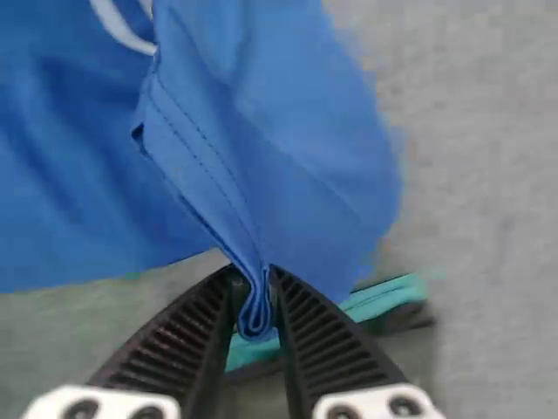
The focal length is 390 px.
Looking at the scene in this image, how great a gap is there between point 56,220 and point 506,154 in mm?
306

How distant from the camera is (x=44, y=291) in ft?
0.704

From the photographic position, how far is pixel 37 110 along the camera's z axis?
0.606 feet

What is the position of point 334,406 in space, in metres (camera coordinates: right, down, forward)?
(0.009, 0.037, 0.074)

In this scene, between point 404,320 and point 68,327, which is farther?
point 404,320

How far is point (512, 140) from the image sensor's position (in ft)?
0.989

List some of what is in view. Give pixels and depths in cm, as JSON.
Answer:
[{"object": "teal garment", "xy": [384, 292], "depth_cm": 28.2}]

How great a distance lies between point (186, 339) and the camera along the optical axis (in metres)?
0.095

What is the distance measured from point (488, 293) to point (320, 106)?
22.4 centimetres

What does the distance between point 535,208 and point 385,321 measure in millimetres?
166

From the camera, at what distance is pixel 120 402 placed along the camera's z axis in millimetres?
70

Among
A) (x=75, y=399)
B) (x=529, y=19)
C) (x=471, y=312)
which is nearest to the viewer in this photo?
(x=75, y=399)

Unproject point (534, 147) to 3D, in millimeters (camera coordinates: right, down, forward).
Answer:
(195, -49, 311)

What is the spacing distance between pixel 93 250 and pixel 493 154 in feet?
0.918

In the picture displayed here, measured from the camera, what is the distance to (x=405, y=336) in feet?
0.871

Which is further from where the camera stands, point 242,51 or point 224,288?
point 242,51

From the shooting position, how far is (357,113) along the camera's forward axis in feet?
0.781

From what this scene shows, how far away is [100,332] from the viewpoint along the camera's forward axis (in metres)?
0.230
